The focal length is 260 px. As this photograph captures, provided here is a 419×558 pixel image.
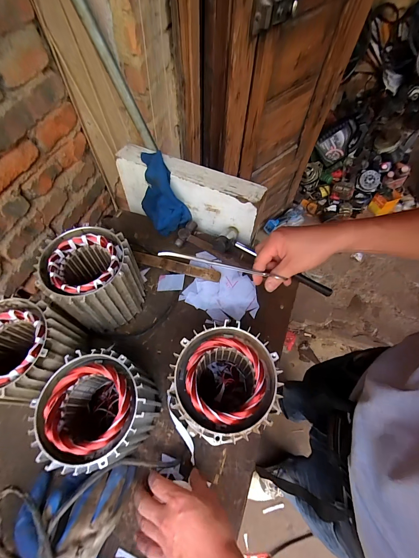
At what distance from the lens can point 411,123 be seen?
3.761ft

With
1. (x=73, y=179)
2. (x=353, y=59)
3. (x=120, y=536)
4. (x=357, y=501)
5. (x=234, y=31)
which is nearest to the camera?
(x=357, y=501)

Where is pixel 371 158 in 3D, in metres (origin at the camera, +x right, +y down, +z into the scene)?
(0.769, -0.571, 1.252)

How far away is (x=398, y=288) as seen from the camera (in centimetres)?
121.3

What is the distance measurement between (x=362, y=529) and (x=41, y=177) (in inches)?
30.61

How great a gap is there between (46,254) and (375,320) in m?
1.337

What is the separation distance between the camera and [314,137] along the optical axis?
995 mm

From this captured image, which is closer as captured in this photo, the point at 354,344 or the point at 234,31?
the point at 234,31

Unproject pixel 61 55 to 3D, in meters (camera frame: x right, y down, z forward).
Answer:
(-0.272, -0.410, 0.483)

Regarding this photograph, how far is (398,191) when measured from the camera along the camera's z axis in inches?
50.83

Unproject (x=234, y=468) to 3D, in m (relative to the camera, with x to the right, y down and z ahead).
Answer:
(0.039, 0.296, 0.412)

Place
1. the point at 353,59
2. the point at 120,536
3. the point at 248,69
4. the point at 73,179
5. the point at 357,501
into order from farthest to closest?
1. the point at 353,59
2. the point at 73,179
3. the point at 248,69
4. the point at 120,536
5. the point at 357,501

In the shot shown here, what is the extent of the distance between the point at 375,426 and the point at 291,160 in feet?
3.198

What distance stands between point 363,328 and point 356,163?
0.769 m

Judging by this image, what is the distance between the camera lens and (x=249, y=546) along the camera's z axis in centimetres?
96.8

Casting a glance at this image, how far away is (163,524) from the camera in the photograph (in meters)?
0.317

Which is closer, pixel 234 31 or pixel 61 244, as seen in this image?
pixel 61 244

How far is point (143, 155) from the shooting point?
0.568 meters

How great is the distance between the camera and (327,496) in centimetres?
40.2

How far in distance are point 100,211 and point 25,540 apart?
716 mm

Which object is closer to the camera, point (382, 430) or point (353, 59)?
point (382, 430)

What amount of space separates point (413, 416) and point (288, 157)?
950 millimetres

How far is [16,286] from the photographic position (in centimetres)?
60.7
